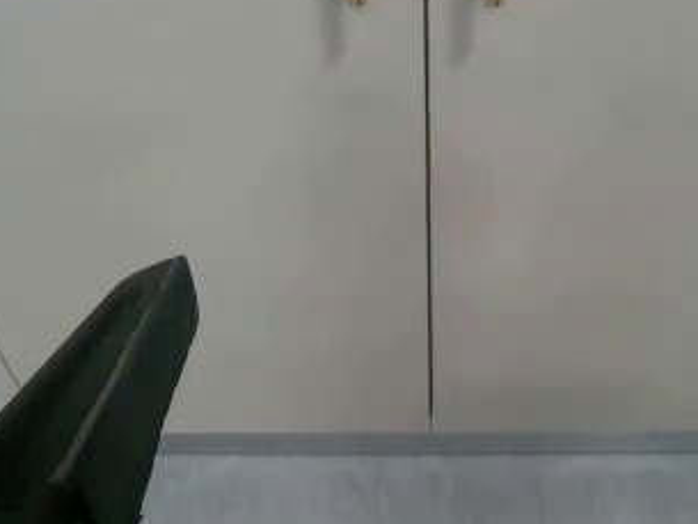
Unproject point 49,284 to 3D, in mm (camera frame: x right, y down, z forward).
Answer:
(-259, 21, 674)

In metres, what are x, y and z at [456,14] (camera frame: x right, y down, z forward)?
(0.069, -0.158, 0.483)

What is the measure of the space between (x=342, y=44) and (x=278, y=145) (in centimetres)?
9.3

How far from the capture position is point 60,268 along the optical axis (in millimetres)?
660

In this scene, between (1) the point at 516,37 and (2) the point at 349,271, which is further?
(2) the point at 349,271

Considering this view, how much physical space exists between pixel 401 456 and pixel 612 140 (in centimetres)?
48.2

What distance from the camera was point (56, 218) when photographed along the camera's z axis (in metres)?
0.62

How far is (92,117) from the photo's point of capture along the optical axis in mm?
561

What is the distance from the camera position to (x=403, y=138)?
0.55 m

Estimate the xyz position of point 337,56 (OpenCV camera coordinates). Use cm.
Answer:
(-0.7, -13.6, 51.0)

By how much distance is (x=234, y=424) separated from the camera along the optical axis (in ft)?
2.55

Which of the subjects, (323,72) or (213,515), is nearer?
(323,72)

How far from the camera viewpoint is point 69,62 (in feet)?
1.75

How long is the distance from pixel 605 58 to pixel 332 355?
14.22 inches

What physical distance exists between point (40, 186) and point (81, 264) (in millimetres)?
78

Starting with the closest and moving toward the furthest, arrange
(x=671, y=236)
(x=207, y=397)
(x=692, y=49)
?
1. (x=692, y=49)
2. (x=671, y=236)
3. (x=207, y=397)

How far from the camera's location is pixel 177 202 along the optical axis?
1.978 feet

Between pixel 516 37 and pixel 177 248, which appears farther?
pixel 177 248

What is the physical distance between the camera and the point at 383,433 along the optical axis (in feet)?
2.74

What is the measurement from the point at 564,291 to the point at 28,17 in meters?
0.45

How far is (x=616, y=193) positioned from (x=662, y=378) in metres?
0.23

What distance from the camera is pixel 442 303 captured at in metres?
0.65

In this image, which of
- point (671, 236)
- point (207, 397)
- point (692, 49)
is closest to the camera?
point (692, 49)
